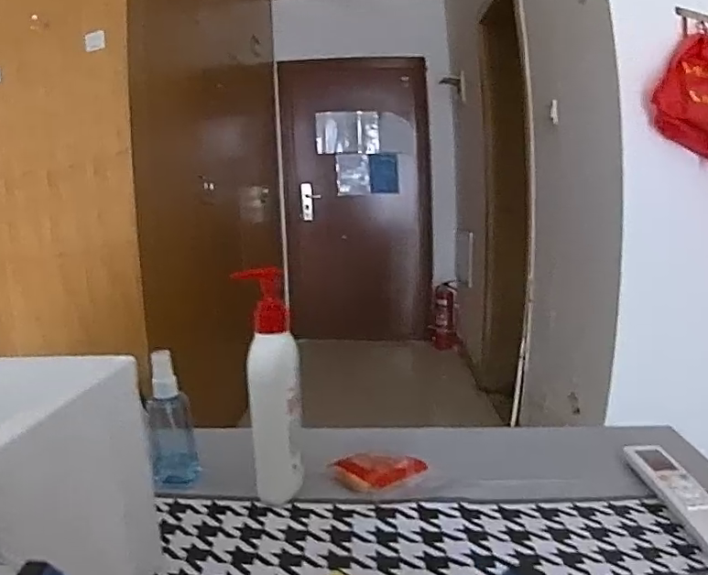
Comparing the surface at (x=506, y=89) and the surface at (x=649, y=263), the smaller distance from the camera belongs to the surface at (x=649, y=263).
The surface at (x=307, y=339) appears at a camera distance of 4.08 m.
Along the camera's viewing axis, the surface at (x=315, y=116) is 3.86 m out.
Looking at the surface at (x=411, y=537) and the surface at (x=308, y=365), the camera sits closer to the surface at (x=411, y=537).
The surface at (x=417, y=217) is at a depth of 3.94 m.
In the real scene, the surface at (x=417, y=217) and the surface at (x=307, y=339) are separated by 1.19 m, point to point.
